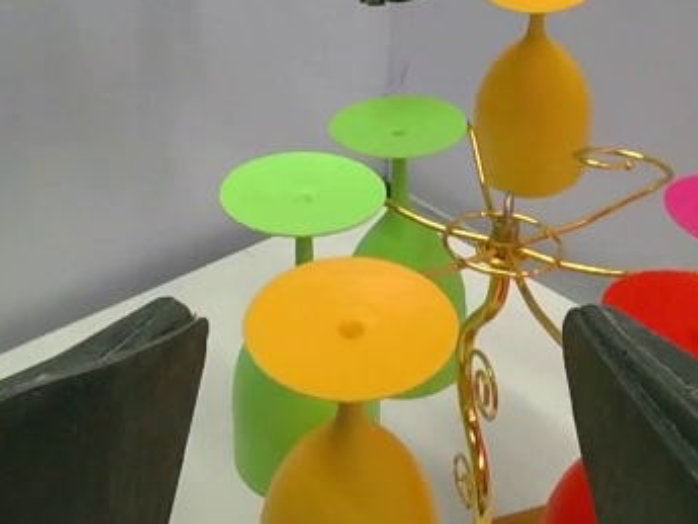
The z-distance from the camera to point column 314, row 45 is 36 inches.
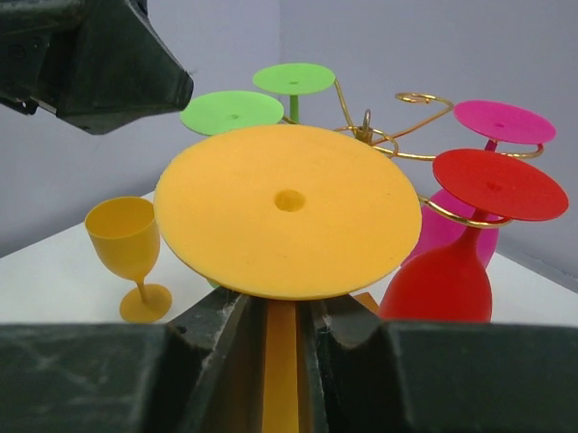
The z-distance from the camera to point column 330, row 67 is 32 inches.
